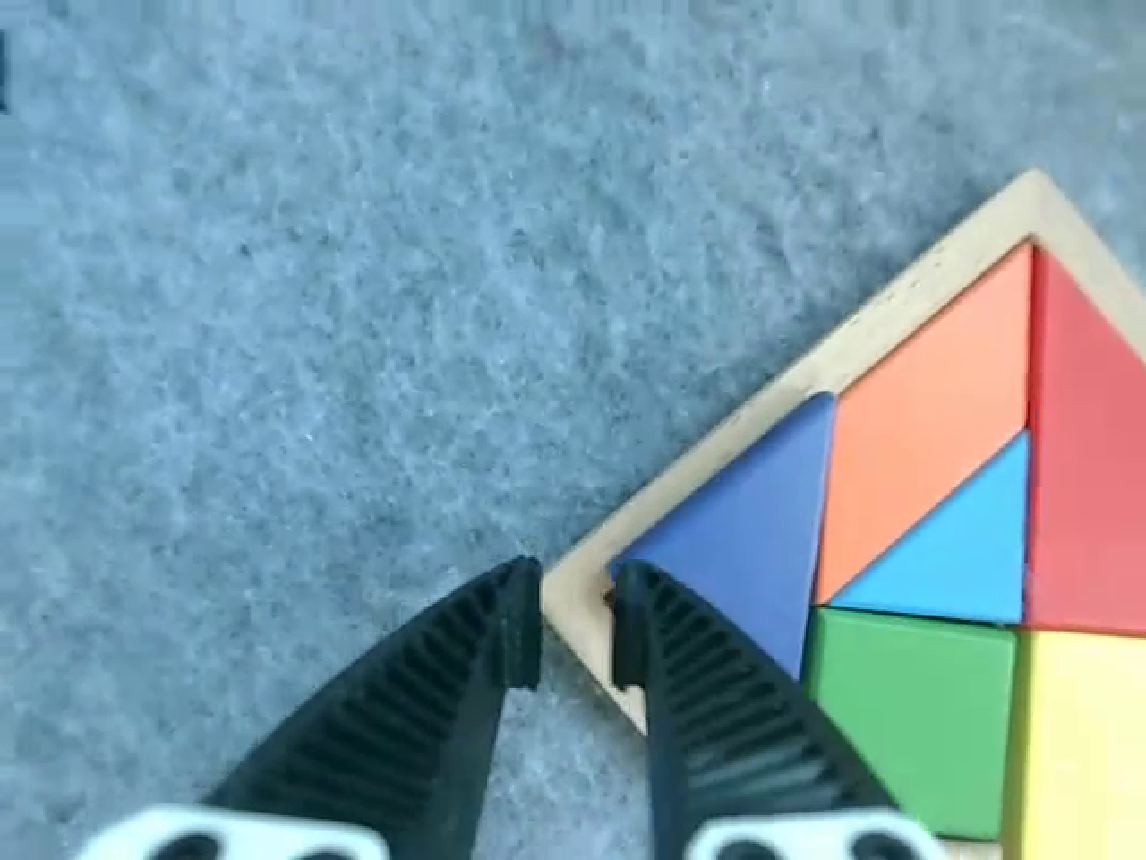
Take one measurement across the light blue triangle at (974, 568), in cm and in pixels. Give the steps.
Actual size: about 2.2 cm
Opposite edges: (928, 516), (1019, 619)
Apparent size = sqrt((1019 - 928)^2 + (619 - 516)^2) = 137 px
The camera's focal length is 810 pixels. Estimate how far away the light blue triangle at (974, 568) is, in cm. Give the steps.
Distance = focal length * actual size / apparent size = 810 * 2.2 / 137 = 13.0 cm
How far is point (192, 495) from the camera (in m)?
0.14
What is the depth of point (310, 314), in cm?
14.4
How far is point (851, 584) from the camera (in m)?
0.13
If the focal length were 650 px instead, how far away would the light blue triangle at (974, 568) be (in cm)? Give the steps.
Distance = focal length * actual size / apparent size = 650 * 2.2 / 137 = 10.4 cm
